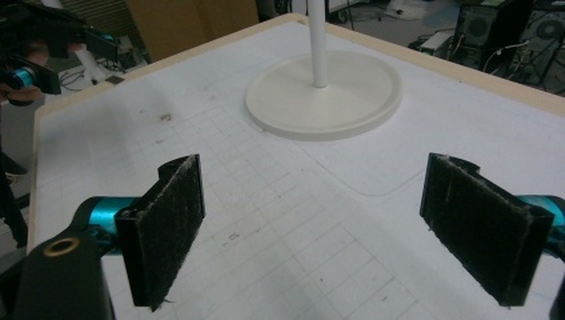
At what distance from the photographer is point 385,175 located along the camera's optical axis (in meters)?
0.28

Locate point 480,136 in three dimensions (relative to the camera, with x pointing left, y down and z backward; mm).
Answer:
(-202, -23, -294)

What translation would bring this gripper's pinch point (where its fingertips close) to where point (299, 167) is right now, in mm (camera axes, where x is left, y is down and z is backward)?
(-8, 2, -187)

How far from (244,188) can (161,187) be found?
0.704ft

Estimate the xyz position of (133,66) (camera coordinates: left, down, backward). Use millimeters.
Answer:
(1015, -634, -1964)

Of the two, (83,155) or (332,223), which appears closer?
(332,223)

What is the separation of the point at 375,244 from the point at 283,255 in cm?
7.3

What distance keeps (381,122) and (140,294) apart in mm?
309

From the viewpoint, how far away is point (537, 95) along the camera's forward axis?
0.33 meters

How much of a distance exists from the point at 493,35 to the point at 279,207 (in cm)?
153.4

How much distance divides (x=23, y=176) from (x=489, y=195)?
1.85 m

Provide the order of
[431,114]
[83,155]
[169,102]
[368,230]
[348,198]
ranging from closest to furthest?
[368,230] < [348,198] < [431,114] < [83,155] < [169,102]

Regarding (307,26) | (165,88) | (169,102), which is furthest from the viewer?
(307,26)

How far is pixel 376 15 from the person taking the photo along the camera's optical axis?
2.31 metres

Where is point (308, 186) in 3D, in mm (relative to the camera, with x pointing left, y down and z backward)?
(-25, 26, -280)

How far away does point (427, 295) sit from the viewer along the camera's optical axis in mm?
194

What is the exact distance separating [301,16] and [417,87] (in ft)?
1.25

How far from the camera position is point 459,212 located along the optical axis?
0.08 m

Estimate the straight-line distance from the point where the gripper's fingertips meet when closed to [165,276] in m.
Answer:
0.06

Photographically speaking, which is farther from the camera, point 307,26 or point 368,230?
point 307,26

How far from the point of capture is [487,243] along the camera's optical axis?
2.77 inches

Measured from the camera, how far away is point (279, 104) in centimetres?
37.2

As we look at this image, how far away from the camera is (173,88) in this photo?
47.3cm

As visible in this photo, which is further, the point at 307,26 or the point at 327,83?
the point at 307,26

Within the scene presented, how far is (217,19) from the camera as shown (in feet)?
5.81

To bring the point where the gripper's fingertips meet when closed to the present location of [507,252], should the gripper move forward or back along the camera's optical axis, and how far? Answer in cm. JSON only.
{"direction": "back", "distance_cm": 4.7}

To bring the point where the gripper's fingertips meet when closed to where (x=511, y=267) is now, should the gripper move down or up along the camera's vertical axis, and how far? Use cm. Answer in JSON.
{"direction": "down", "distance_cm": 1.8}
